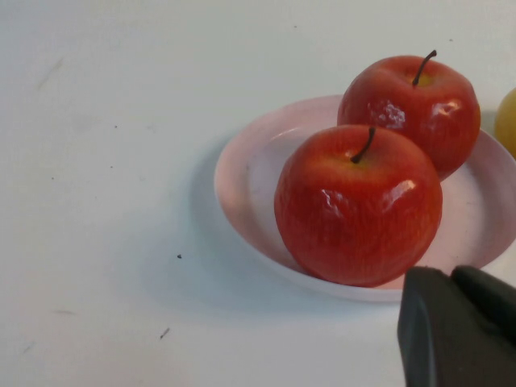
left or right: which way does the pale pink plate @ x=476, y=235 go to reach the apple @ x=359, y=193?
Options: left | right
Answer: left
With the gripper camera view in mind, would the apple be wider than 20 centimeters?
Options: Yes | No
Answer: No
